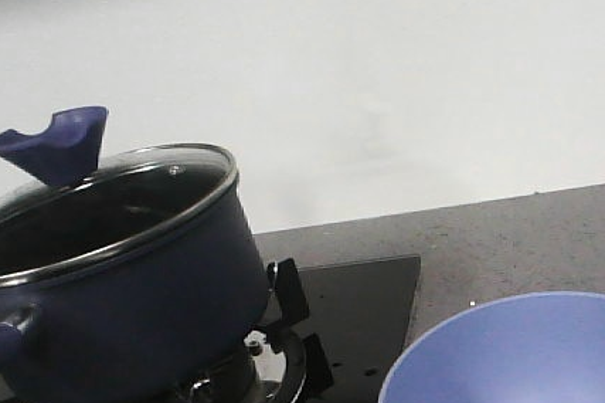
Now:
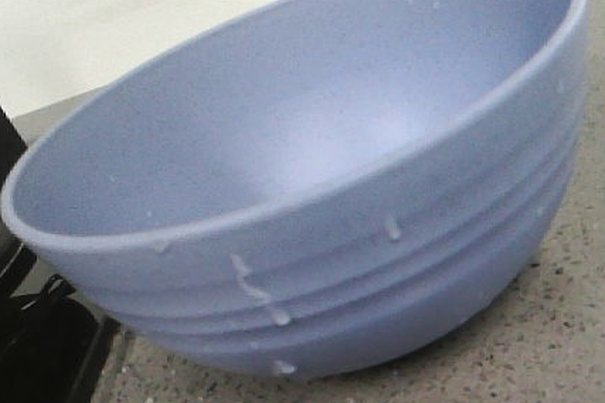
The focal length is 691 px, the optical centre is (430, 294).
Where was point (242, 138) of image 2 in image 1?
[481, 374]
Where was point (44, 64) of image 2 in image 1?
[299, 209]
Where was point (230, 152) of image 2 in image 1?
[472, 382]
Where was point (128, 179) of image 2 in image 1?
[420, 402]
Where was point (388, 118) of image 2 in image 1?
[574, 377]
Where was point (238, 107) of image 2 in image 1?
[482, 355]
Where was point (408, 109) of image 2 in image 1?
[589, 377]
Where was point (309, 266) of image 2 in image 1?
out of view
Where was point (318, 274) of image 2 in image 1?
out of view
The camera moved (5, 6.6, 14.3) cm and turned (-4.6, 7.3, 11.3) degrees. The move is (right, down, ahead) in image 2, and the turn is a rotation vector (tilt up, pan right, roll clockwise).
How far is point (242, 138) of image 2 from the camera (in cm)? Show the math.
Match in image 1: (481, 374)
Lens distortion: small
Corrected for the turn = (481, 374) rotated by (4.6, -7.3, -11.3) degrees = (402, 316)
Shift in y = 316 - 138 = 178 px
Pixels from centre = 316 - 294 = 22 px
Depth = (focal length · move down - pixels from centre · move ahead) / shift = (691 · 6.6 - 22 · 14.3) / 178 = (4560.6 - 314.6) / 178 = 4246 / 178 = 23.9 cm
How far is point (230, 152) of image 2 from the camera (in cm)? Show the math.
Match in image 1: (472, 382)
Lens distortion: small
Corrected for the turn = (472, 382) rotated by (4.6, -7.3, -11.3) degrees = (395, 325)
Shift in y = 325 - 152 = 173 px
Pixels from centre = 325 - 294 = 31 px
Depth = (focal length · move down - pixels from centre · move ahead) / shift = (691 · 6.6 - 31 · 14.3) / 173 = (4560.6 - 443.3) / 173 = 4117.3 / 173 = 23.8 cm
